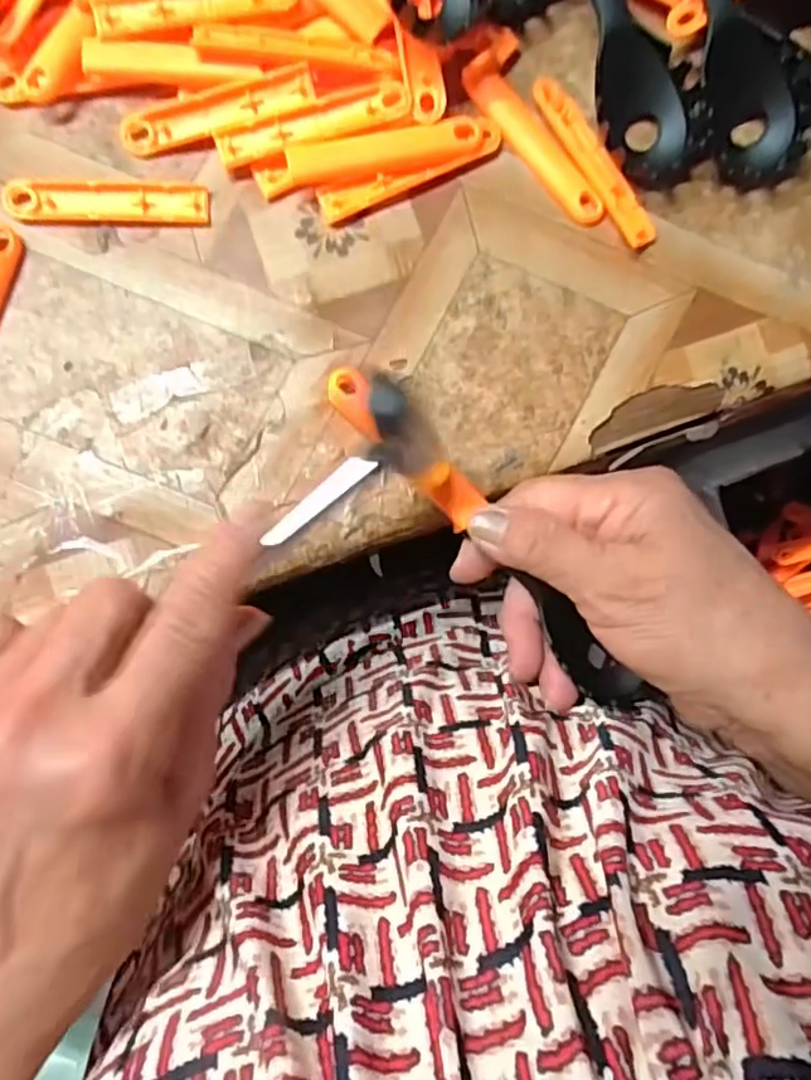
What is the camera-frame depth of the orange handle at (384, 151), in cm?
27.2
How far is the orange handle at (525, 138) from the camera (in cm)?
27.5
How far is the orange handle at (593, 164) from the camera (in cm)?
27.6
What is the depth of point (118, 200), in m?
0.268
